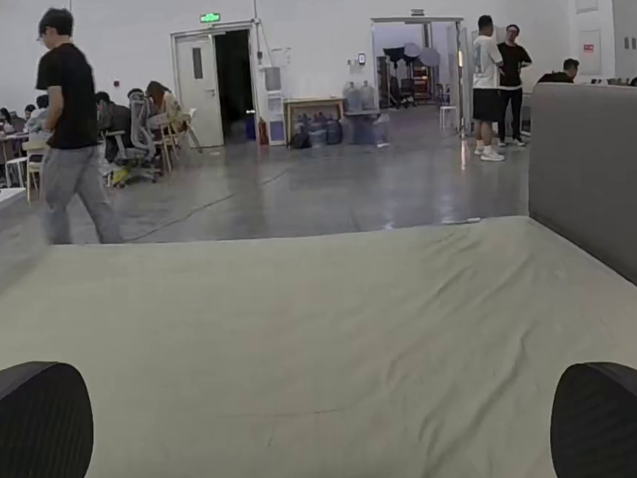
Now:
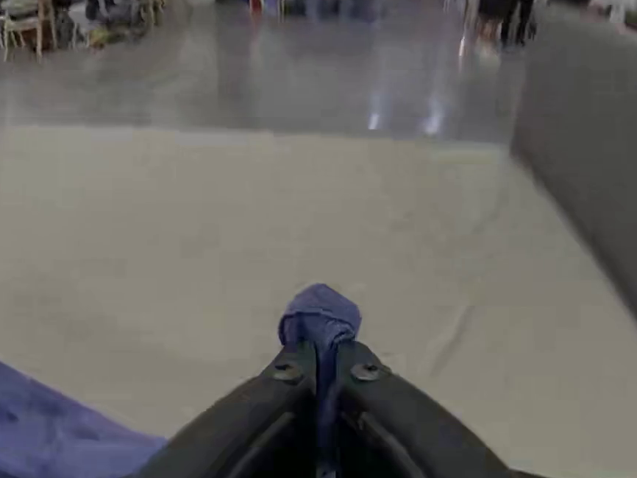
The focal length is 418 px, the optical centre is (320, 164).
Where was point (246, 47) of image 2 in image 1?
[259, 180]
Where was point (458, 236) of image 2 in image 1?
[499, 287]
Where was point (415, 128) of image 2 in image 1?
[434, 222]
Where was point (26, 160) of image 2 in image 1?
[86, 272]
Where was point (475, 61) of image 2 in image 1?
[477, 163]
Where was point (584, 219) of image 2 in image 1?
[605, 251]
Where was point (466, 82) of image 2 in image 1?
[471, 184]
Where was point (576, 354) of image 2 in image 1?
[626, 350]
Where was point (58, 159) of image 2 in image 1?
[118, 270]
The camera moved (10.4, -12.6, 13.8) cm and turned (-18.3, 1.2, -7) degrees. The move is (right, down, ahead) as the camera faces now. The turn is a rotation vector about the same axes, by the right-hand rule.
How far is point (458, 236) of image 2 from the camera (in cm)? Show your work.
In image 1: (499, 287)
Lens distortion: too large to triangulate
Depth by eye ≈ 94.4 cm
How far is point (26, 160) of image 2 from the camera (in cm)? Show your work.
In image 1: (86, 272)
Lens distortion: too large to triangulate
Depth by eye ≈ 110.8 cm
